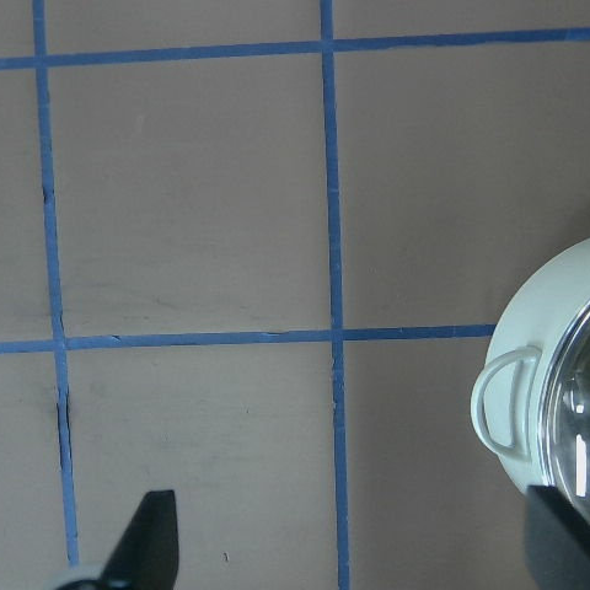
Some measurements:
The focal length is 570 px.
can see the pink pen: Nope.
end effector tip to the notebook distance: Not in view.
the pot distance (gripper tips): 27.2cm.
